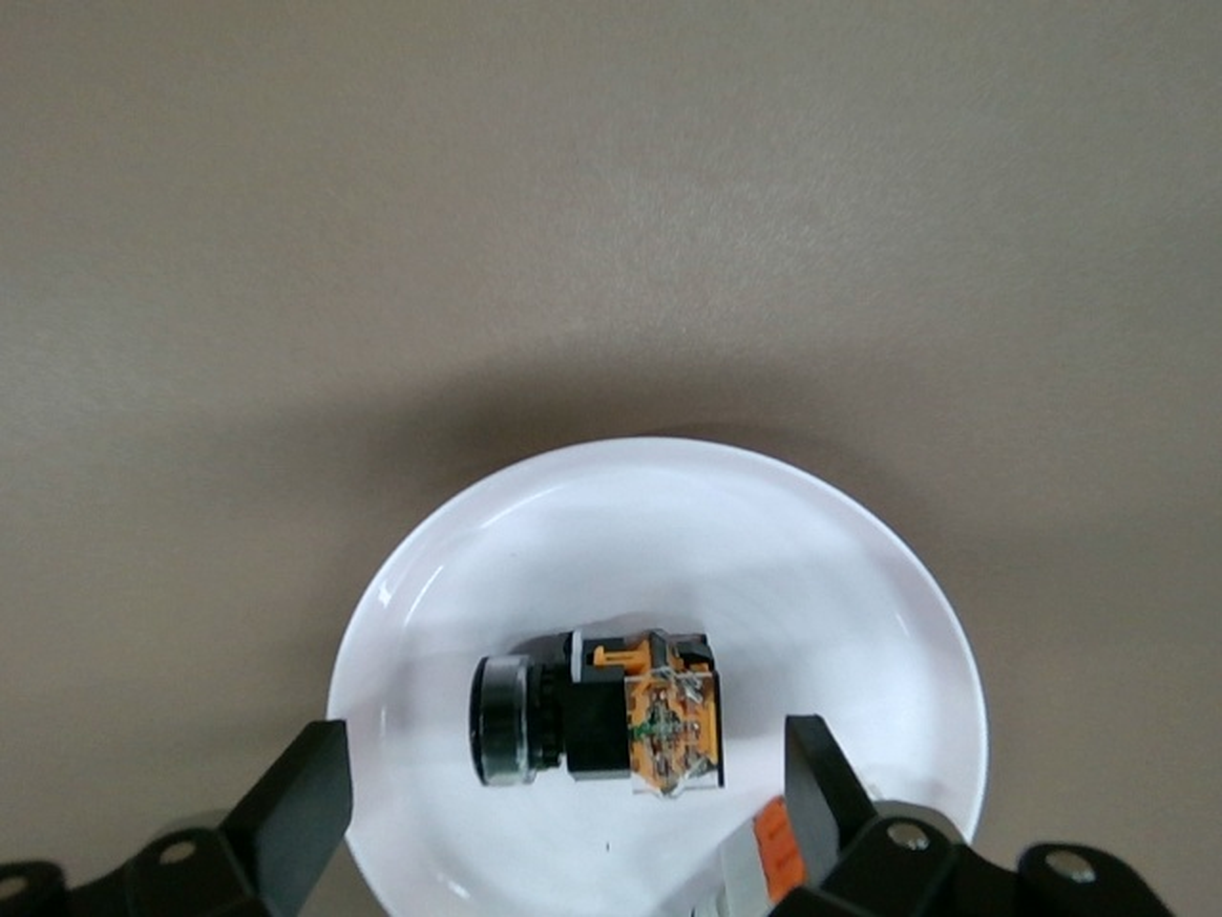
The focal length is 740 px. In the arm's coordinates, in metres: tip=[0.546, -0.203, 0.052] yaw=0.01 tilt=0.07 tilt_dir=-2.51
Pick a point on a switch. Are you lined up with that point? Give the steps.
Switch: at (596, 709)
Where the gripper would land: (582, 659)
Error right in the picture ≈ 0.004 m
Error up in the picture ≈ -0.011 m
Picture right, in the arm's axes = (cos(yaw), sin(yaw)) = (cos(0.01), sin(0.01)) = (1.000, 0.010)
Picture up, in the arm's axes = (-sin(yaw), cos(yaw)) = (-0.010, 1.000)
Move = error right × picture right + error up × picture up = 0.004 × (1.000, 0.010) + (-0.011) × (-0.010, 1.000) = (0.004, -0.011) m
Target = tip + move = (0.546, -0.203) + (0.004, -0.011) = (0.550, -0.214) m
Length of the move = √(0.004² + (-0.011)²) = 0.012 m
Lined up (within 0.02 m)? 0.012 < 0.02, so yes
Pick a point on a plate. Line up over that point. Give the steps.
Plate: at (764, 554)
Where the gripper would land: (582, 659)
Error right in the picture ≈ 0.051 m
Error up in the picture ≈ 0.024 m
Picture right, in the arm's axes = (cos(yaw), sin(yaw)) = (cos(0.01), sin(0.01)) = (1.000, 0.010)
Picture up, in the arm's axes = (-sin(yaw), cos(yaw)) = (-0.010, 1.000)
Move = error right × picture right + error up × picture up = 0.051 × (1.000, 0.010) + 0.024 × (-0.010, 1.000) = (0.051, 0.025) m
Target = tip + move = (0.546, -0.203) + (0.051, 0.025) = (0.597, -0.178) m
Length of the move = √(0.051² + 0.025²) = 0.057 m
Lined up to begin with (within 0.02 m)? 0.057 ≥ 0.02, so no
